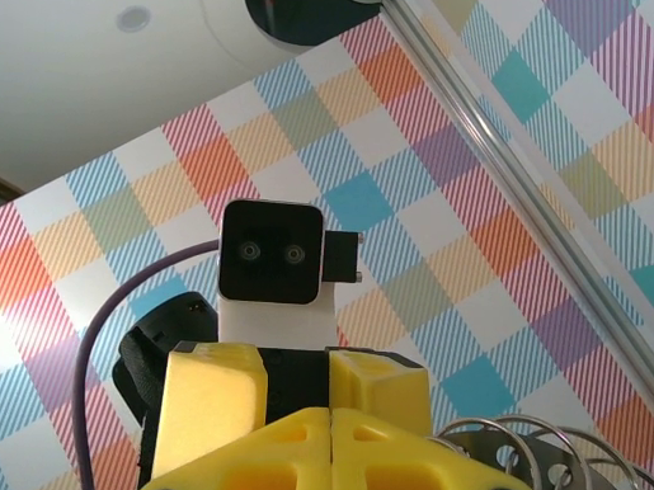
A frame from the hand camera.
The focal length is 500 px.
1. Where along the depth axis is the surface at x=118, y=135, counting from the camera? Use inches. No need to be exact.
100 in
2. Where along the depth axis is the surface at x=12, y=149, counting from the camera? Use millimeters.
2207 mm
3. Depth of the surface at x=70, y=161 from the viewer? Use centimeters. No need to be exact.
251 cm
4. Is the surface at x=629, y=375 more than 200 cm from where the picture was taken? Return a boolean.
false
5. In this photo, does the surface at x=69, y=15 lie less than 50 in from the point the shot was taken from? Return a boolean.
false
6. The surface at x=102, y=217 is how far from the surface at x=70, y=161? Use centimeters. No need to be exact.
200 cm
